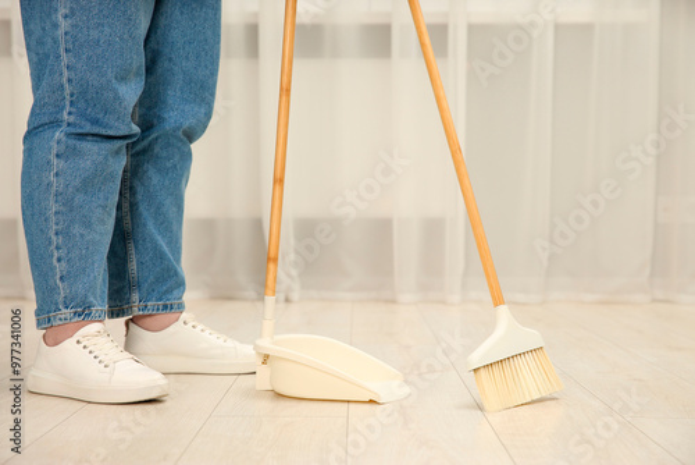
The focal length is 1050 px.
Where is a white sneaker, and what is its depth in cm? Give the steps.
Position in the image: (93, 371)
Opposite edges: (35, 362), (167, 382)
Size in the image = sqrt((167 - 35)^2 + (382 - 362)^2) = 134 px
Actual size: about 24.3 cm
Distance from the camera = focal length * actual size / size in the image = 1050 * 24.3 / 134 = 190.4 cm
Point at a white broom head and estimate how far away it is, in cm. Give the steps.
Position in the image: (512, 365)
Opposite edges: (501, 305), (520, 404)
Size in the image = sqrt((520 - 501)^2 + (404 - 305)^2) = 101 px
Actual size: about 17.7 cm
Distance from the camera = focal length * actual size / size in the image = 1050 * 17.7 / 101 = 184.0 cm
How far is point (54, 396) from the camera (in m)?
1.954
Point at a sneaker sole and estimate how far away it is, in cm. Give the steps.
Position in the image: (93, 391)
Opposite edges: (27, 384), (166, 394)
Size in the image = sqrt((166 - 27)^2 + (394 - 384)^2) = 139 px
Actual size: about 25.2 cm
Distance from the camera = focal length * actual size / size in the image = 1050 * 25.2 / 139 = 190.4 cm
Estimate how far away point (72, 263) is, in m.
1.906
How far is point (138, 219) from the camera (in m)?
2.127
